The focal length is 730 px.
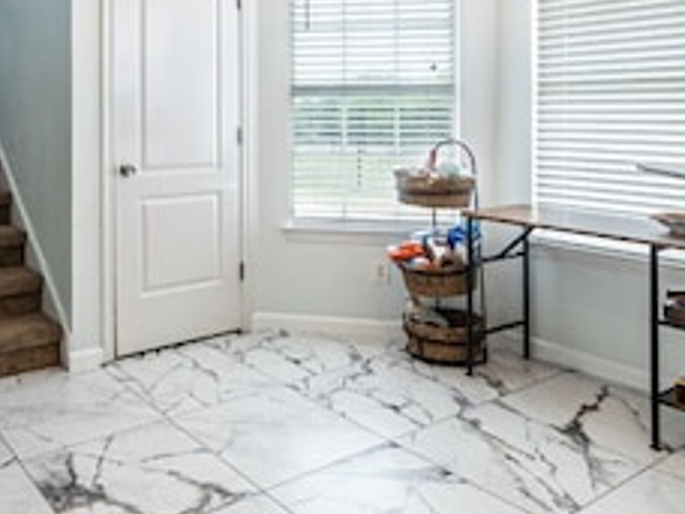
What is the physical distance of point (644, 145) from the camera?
3649 mm

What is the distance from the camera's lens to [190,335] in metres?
4.02

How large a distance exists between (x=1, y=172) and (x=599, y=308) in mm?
3357

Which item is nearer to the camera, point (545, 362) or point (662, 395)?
point (662, 395)

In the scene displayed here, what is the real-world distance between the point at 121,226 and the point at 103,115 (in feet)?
1.91

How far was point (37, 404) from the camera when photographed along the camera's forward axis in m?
3.14

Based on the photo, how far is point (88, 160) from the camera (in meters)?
3.46

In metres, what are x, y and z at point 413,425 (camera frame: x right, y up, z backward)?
(0.23, -0.64, -3.23)

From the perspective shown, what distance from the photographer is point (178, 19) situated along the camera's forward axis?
3659 millimetres

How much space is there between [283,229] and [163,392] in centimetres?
128

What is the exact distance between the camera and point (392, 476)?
9.20ft

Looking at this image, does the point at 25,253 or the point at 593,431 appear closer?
the point at 593,431

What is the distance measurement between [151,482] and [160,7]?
2.31m

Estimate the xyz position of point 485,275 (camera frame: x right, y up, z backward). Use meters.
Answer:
(0.70, -0.05, -4.25)

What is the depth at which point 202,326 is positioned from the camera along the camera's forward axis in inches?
160

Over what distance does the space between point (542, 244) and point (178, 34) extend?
218 centimetres

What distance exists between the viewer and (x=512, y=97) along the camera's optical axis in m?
4.01

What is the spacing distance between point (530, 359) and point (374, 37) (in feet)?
6.12

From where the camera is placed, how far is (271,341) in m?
4.14

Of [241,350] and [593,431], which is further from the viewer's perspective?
[241,350]

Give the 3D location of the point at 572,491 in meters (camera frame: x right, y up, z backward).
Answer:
(0.70, -0.73, -2.80)
